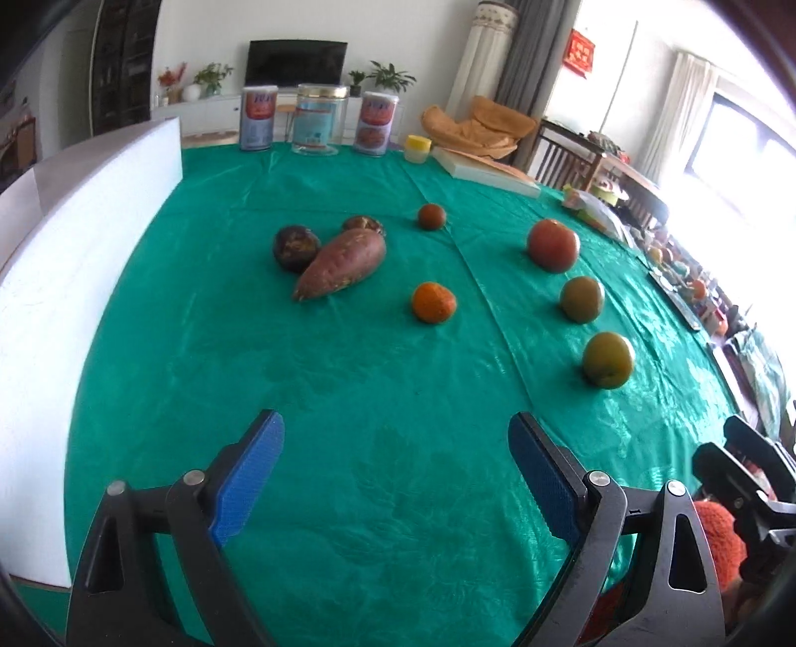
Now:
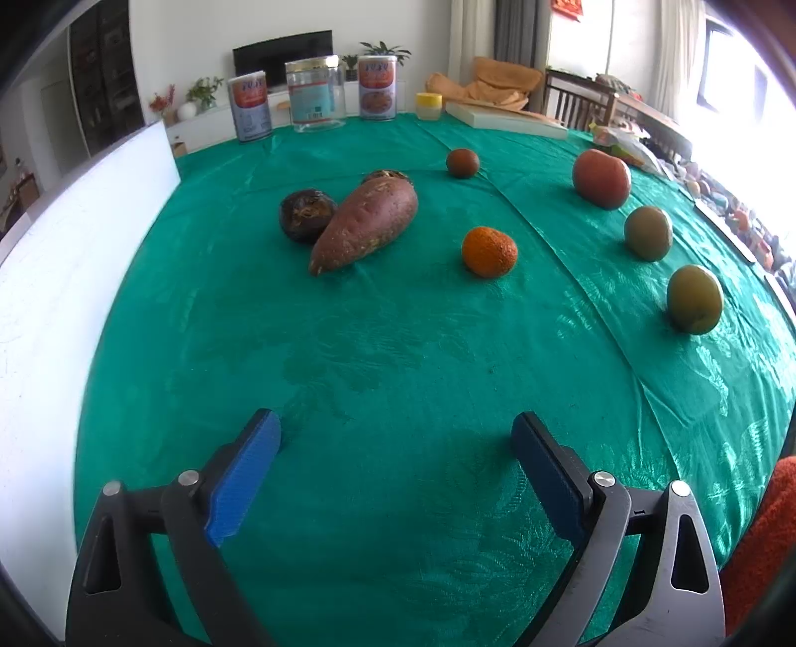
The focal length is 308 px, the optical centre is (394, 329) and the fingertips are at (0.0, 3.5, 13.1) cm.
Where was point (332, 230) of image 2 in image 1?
[315, 267]
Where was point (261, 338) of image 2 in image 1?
[249, 342]
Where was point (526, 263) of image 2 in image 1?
[462, 313]
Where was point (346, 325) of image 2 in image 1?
[315, 344]
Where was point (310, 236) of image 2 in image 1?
[296, 265]
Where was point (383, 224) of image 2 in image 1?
[355, 269]
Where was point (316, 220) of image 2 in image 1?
[303, 254]
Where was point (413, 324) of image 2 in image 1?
[364, 350]
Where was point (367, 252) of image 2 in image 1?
[339, 288]
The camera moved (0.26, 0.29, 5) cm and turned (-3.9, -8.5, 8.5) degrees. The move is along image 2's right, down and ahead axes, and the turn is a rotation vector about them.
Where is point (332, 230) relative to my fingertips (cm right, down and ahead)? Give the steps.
In image 1: (315, 267)
Lens distortion: too large to triangulate
Depth ~ 15.4 cm
Right of the camera ~ -3.3 cm
Down from the camera ~ -5.3 cm
Offset = (right, down, depth) - fingertips = (-3.3, -5.3, 15.4) - (0.0, 3.5, 13.1) = (-3.3, -8.8, 2.3) cm
Between the fingers? no
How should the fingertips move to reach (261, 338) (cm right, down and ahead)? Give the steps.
In image 1: (249, 342)
Lens distortion: too large to triangulate
Depth ~ 14.2 cm
Right of the camera ~ -6.5 cm
Down from the camera ~ 0.4 cm
Offset = (right, down, depth) - fingertips = (-6.5, 0.4, 14.2) - (0.0, 3.5, 13.1) = (-6.5, -3.1, 1.1) cm
Between the fingers? no
